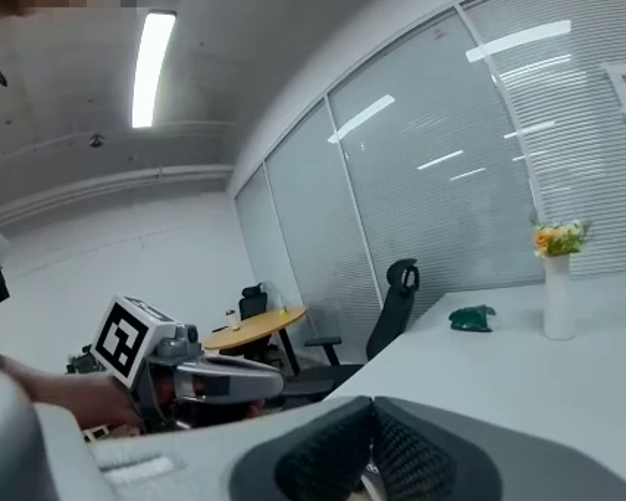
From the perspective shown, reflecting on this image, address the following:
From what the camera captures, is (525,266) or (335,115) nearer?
(525,266)

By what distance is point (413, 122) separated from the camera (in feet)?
3.778

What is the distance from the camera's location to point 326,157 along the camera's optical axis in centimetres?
175.2

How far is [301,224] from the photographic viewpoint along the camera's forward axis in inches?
83.99

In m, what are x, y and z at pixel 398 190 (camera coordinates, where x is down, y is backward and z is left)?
(-0.390, -1.297, -0.515)

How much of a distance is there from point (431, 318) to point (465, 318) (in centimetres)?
24.5

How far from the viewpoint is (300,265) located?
2.265 m

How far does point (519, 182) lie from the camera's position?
74.8cm

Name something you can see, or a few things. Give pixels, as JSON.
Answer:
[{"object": "table", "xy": [609, 368]}]

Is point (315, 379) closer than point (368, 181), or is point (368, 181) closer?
point (315, 379)

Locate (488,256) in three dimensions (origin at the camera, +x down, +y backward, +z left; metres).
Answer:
(0.001, -0.909, -0.898)

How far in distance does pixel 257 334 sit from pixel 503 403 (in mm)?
1598

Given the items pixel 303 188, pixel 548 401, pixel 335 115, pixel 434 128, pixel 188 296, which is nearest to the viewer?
pixel 548 401

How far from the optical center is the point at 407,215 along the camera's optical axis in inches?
50.14

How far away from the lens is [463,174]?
969mm

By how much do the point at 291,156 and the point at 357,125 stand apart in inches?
31.61

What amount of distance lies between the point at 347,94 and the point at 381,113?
38.2 cm

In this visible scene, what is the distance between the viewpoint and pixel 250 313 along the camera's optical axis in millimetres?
2856
